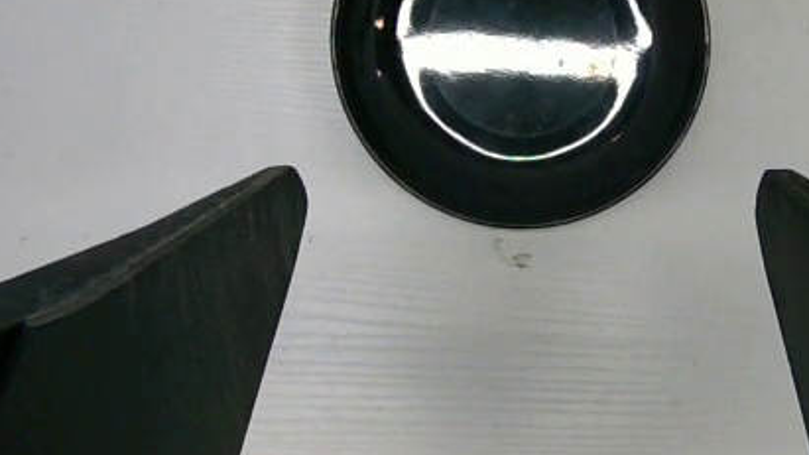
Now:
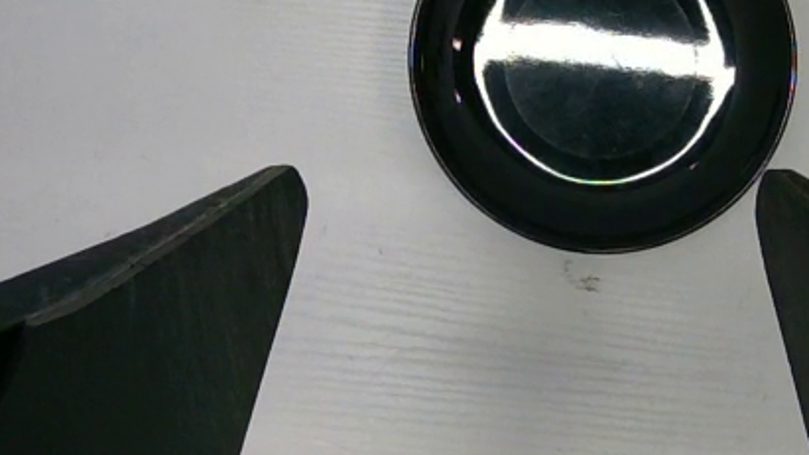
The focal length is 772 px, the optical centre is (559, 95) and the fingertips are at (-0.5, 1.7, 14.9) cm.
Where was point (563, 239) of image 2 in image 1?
[494, 217]
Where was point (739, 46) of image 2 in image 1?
[654, 21]
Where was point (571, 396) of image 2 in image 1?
[508, 373]
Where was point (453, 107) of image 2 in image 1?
[378, 93]
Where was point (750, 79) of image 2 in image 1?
[666, 53]
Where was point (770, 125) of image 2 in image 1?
[688, 95]
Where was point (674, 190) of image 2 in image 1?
[598, 162]
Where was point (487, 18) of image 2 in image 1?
[407, 4]
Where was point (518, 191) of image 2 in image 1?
[447, 172]
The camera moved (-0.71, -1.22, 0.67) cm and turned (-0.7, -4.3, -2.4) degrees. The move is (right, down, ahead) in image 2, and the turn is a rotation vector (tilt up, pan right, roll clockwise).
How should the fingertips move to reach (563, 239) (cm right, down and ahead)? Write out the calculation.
Match in image 1: (494, 217)
Lens distortion: small
Corrected for the turn = (494, 217) rotated by (0.7, 4.3, 2.4) degrees = (547, 205)
Disparity in y = 205 - 239 = -34 px
Pixels from centre = 205 - 95 = 110 px
Depth = (focal length * move down - pixels from centre * move ahead) / disparity = (772 * (-1.22) - 110 * 0.67) / (-34) = (-941.84 - 73.7) / (-34) = -1015.54 / (-34) = 29.9 cm
Right of the camera = (x - centre x) * depth / focal length = (563 - 559) * 29.9 / 772 = 0.2 cm
Down from the camera = (y - centre y) * depth / focal length = (239 - 95) * 29.9 / 772 = 5.6 cm
Offset = (right, down, depth) - fingertips = (0.2, 5.6, 29.9) - (-0.5, 1.7, 14.9) = (0.7, 3.9, 15.0) cm
Between the fingers? no
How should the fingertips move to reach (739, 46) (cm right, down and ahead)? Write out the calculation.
Match in image 1: (654, 21)
Lens distortion: small
Corrected for the turn = (654, 21) rotated by (0.7, 4.3, 2.4) degrees = (717, 16)
Disparity in y = 16 - 46 = -30 px
Pixels from centre = 16 - 95 = -79 px
Depth = (focal length * move down - pixels from centre * move ahead) / disparity = (772 * (-1.22) - (-79) * 0.67) / (-30) = (-941.84 - (-52.93)) / (-30) = -888.91 / (-30) = 29.6 cm
Right of the camera = (x - centre x) * depth / focal length = (739 - 559) * 29.6 / 772 = 6.9 cm
Down from the camera = (y - centre y) * depth / focal length = (46 - 95) * 29.6 / 772 = -1.9 cm
Offset = (right, down, depth) - fingertips = (6.9, -1.9, 29.6) - (-0.5, 1.7, 14.9) = (7.4, -3.6, 14.7) cm
Between the fingers? no
